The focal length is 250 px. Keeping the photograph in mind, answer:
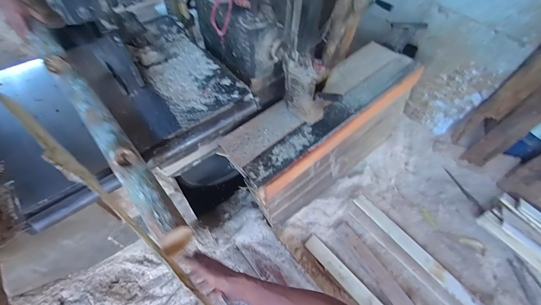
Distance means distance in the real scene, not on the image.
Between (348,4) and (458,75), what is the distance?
34.28 inches

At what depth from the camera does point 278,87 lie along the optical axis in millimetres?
1209

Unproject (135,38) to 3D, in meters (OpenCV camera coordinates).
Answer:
(-0.553, -0.470, 1.022)

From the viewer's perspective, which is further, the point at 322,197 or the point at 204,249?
the point at 322,197

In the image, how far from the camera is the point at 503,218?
1431 mm

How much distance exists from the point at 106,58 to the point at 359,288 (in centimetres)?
166.2

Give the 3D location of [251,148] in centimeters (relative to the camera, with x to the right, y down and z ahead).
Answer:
(-8.7, -1.6, 111.8)

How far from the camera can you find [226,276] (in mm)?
500

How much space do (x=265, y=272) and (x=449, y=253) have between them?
1.09 meters

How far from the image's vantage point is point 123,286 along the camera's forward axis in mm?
1118

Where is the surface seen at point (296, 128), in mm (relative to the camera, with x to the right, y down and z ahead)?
(121, -113, 1151)

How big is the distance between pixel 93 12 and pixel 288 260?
130.2 cm

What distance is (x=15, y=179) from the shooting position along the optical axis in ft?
2.33

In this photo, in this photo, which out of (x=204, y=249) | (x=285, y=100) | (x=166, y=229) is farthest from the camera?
(x=204, y=249)

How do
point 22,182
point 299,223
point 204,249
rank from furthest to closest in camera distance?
point 299,223 > point 204,249 > point 22,182

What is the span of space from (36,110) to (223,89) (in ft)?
2.05

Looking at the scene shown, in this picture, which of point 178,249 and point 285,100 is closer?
point 178,249

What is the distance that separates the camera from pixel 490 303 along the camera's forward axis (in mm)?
1329

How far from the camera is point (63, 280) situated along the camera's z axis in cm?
101.4

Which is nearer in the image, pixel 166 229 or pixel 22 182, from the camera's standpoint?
pixel 166 229

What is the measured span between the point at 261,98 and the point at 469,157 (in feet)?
4.68

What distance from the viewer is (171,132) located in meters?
0.83

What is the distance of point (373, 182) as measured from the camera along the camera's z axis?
1.72 meters
